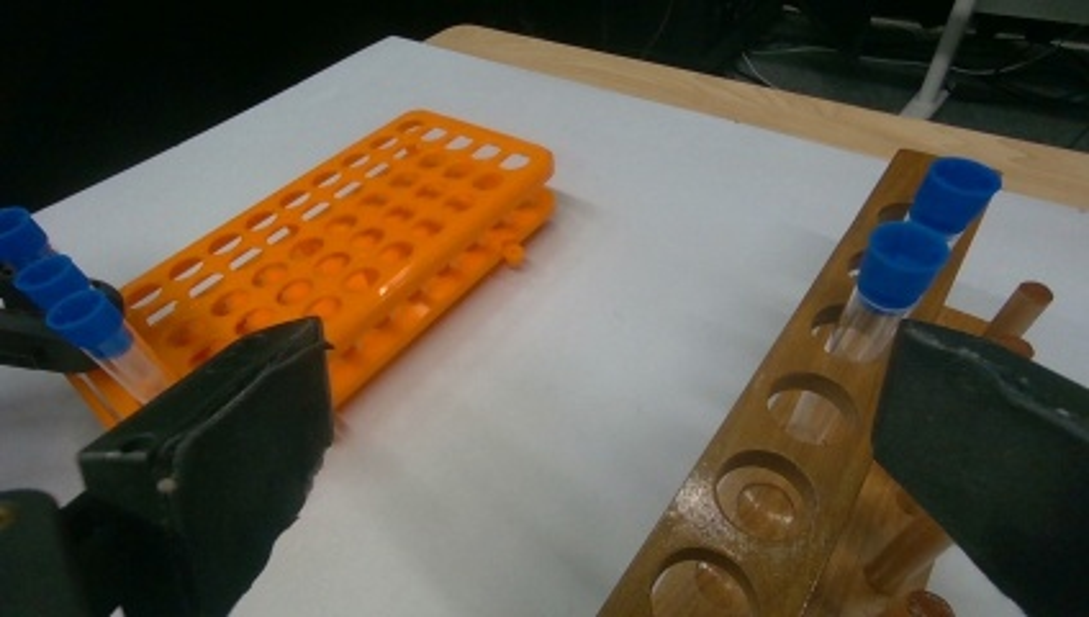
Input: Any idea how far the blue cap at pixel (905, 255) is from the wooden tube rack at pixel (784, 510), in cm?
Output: 6.6
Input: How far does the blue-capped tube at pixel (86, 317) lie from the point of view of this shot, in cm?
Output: 16.8
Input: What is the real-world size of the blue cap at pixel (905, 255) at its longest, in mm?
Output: 21
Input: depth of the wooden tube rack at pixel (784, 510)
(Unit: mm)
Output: 132
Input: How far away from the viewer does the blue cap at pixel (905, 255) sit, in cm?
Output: 12.8
